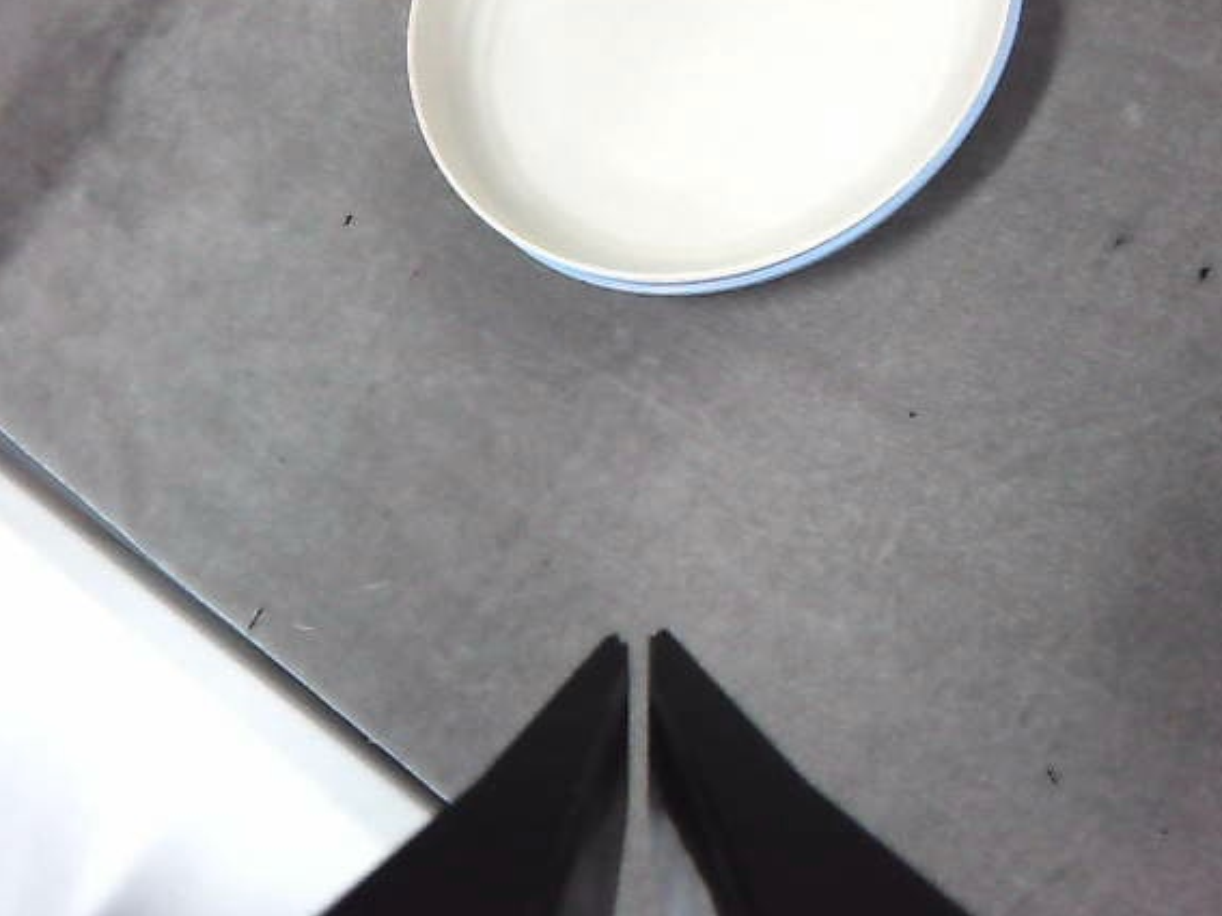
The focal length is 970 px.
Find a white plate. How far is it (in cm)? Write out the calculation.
Pixel: (675, 102)
Edges: (414, 105), (983, 105)
Apparent size = 983 − 414 = 569 px
Real size ≈ 19.1 cm
Depth = focal length × real size ÷ apparent size = 970 × 19.1 ÷ 569 = 32.6 cm
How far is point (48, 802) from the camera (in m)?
0.362
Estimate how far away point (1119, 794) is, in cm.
25.4
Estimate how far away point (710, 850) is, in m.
0.078
